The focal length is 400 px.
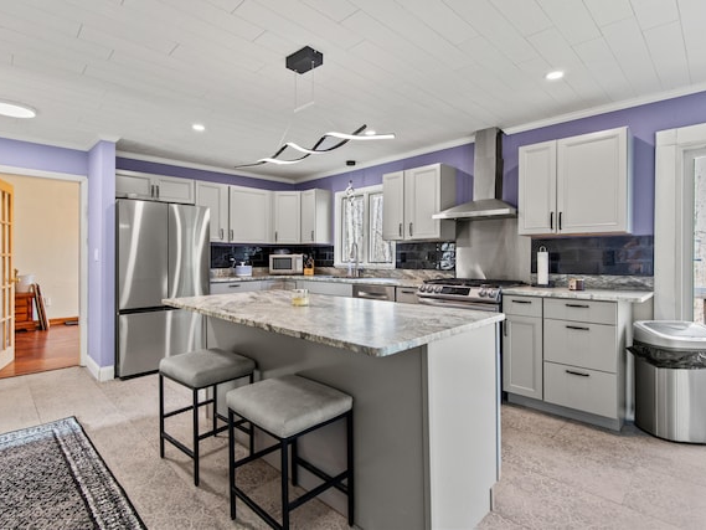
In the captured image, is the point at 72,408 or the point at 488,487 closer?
the point at 488,487

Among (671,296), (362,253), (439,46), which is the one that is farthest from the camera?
(362,253)

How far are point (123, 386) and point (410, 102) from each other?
359 cm

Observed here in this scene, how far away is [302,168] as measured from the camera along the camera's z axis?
18.0ft

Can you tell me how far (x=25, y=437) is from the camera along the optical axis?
2589 millimetres

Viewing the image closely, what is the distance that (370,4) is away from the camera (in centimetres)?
196

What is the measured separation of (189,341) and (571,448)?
367 cm

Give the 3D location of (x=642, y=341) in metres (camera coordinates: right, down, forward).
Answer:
(1.97, 0.53, 2.77)

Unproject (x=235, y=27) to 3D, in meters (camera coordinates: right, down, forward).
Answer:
(-0.64, -1.28, 2.14)

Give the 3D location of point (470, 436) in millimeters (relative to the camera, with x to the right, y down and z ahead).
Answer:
(511, 744, 1746)

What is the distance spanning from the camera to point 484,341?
1.87 meters

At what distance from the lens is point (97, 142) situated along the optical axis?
3.95 meters

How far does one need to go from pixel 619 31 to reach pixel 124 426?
3.98 meters

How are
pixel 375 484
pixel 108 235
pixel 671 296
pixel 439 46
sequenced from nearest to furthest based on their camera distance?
pixel 375 484, pixel 439 46, pixel 671 296, pixel 108 235

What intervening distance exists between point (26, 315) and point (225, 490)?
603cm

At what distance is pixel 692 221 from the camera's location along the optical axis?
9.92 ft

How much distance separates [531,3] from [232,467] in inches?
103

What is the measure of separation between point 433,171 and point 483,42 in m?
1.82

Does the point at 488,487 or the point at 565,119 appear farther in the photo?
the point at 565,119

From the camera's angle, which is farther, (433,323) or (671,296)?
(671,296)

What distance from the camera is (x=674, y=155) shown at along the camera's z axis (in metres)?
3.00

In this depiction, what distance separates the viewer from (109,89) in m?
2.86

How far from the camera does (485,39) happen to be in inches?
90.8
